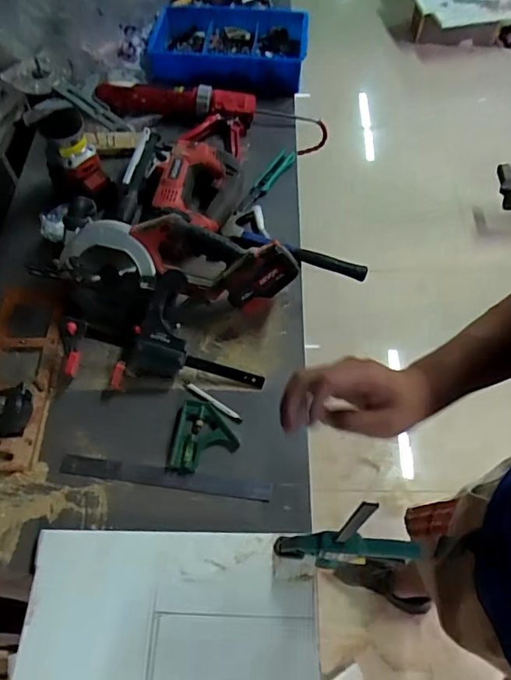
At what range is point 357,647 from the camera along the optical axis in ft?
4.102

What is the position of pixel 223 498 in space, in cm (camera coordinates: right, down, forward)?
(-4.4, 22.0, 71.4)

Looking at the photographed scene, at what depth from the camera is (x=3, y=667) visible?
1.239 meters

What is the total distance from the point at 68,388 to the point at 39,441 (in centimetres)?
9.5

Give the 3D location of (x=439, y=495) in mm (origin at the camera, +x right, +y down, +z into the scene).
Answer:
(503, 427, 1404)

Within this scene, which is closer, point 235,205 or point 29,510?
point 29,510

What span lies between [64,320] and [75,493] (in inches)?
9.95

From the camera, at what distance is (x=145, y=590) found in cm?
66.8

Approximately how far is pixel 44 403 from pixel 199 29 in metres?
0.952

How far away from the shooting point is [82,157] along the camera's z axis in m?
0.900

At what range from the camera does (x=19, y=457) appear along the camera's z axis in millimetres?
740

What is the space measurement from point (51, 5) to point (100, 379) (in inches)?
27.14

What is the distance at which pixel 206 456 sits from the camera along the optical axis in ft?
2.434

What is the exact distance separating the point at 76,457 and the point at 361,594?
93.3 cm

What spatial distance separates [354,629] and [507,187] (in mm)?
1432

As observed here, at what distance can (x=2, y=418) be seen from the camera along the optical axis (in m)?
0.736

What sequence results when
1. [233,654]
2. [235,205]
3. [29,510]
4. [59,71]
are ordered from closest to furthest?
[233,654] → [29,510] → [59,71] → [235,205]

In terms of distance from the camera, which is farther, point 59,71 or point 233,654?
point 59,71

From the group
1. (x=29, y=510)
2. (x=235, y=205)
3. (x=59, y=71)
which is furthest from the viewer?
(x=235, y=205)

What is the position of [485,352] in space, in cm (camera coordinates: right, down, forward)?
(21.3, 1.2, 47.6)

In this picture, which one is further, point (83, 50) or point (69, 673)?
point (83, 50)

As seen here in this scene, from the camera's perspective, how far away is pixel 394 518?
4.635ft

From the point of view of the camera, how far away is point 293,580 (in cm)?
64.5
